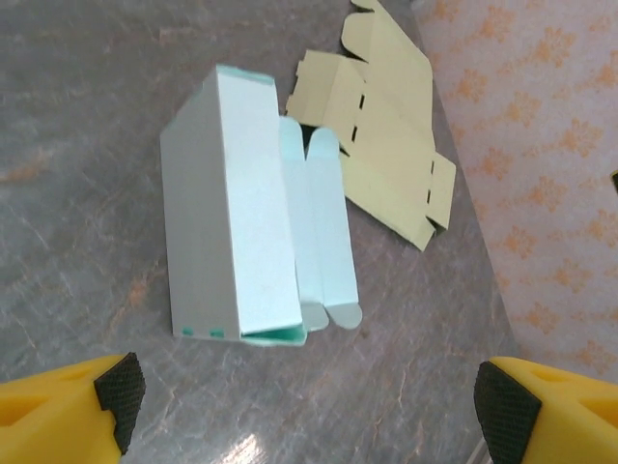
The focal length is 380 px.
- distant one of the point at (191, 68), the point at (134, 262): The point at (191, 68)
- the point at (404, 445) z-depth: 41.3 cm
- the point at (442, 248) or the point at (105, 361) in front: The point at (105, 361)
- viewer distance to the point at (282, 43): 40.0 cm
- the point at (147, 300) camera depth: 26.2 cm
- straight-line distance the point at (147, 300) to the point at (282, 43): 29.5 cm
